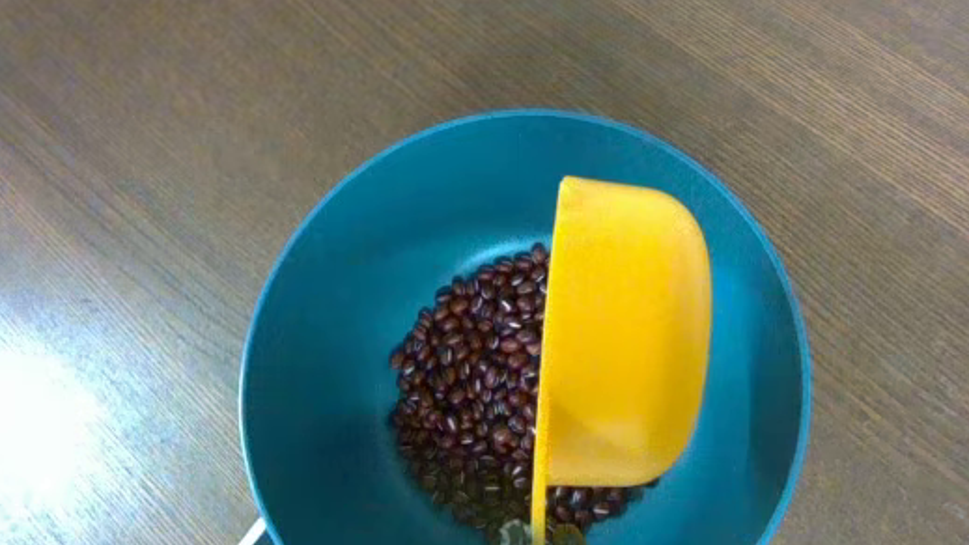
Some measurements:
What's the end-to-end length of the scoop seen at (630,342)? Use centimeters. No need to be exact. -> Estimated 5 cm.
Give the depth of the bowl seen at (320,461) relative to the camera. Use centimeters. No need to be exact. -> I'd estimate 20 cm.
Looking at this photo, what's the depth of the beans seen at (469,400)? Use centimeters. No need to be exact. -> It's about 24 cm away.
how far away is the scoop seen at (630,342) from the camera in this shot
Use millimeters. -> Roughly 102 mm.
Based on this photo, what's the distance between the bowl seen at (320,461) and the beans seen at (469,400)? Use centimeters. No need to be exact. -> Around 6 cm, point to point.
